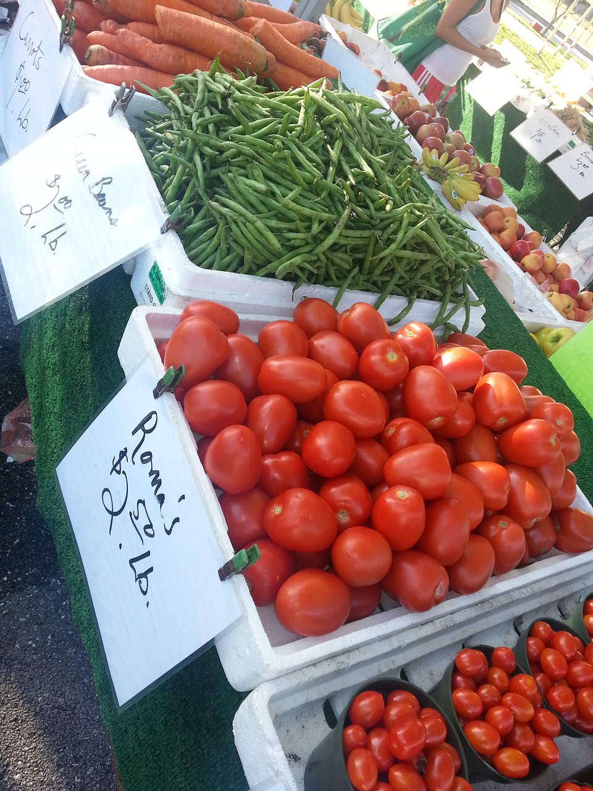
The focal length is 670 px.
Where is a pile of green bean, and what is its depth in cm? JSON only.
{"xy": [304, 190], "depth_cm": 84.9}
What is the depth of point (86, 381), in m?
0.867
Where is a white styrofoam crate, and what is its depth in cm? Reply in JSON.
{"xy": [263, 293], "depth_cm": 81.9}
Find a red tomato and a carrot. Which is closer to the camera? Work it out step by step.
Red tomato: at (196, 349), depth ≈ 64.3 cm
Carrot: at (212, 40), depth ≈ 106.5 cm
Compare the depths: 64.3 < 106.5
Closer to the camera: red tomato
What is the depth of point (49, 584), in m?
1.012
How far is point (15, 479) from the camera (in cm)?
109.6
